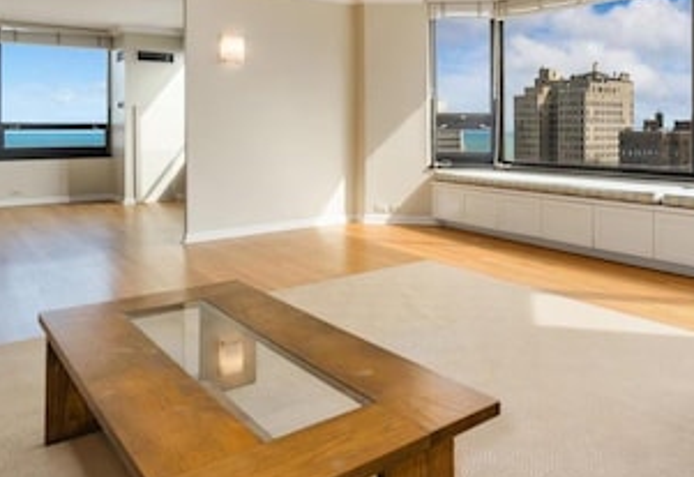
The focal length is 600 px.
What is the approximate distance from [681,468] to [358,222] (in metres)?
4.54

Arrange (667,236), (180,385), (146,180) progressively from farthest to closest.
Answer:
(146,180) > (667,236) > (180,385)

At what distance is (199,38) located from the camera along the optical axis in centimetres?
520

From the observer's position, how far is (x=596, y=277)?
12.4ft

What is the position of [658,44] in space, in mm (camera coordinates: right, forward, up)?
(2425, 4167, 1508)

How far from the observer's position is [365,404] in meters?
1.49

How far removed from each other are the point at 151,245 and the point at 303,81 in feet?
6.15

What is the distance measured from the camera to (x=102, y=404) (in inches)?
62.6

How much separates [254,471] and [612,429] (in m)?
1.26

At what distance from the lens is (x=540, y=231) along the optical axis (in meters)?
4.72

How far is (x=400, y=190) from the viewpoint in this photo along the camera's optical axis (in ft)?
19.5

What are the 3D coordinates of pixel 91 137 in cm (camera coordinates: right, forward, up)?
(-314, 866, 139)

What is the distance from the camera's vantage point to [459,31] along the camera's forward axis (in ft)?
18.5

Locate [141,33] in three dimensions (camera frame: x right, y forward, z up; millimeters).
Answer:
(-2430, 7960, 2588)

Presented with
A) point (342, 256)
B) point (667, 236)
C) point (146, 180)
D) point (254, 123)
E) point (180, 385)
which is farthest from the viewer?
point (146, 180)

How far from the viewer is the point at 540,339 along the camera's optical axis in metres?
2.79

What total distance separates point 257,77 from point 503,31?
2323mm

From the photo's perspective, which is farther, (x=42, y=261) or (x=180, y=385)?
(x=42, y=261)

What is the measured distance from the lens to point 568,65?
16.2ft

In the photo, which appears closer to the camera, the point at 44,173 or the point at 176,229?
the point at 176,229

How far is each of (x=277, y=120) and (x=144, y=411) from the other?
4388 mm

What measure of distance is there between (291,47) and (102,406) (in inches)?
179
